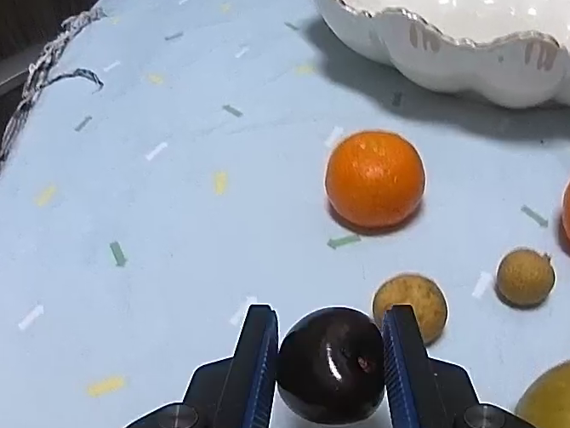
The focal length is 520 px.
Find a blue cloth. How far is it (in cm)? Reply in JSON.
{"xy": [162, 197], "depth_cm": 25.2}
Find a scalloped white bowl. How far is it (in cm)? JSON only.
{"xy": [498, 6], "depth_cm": 39.2}
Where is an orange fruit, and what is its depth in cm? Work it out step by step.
Pixel: (375, 174)
Endpoints: (325, 179), (424, 179)
Span in pixels = 424 − 325 = 99 px
Actual span ≈ 4.3 cm
Distance from the camera = focal length × actual span ÷ span in pixels = 520 × 4.3 ÷ 99 = 22.6 cm
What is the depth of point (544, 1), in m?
0.394
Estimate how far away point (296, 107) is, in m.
0.305
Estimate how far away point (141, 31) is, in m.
0.388
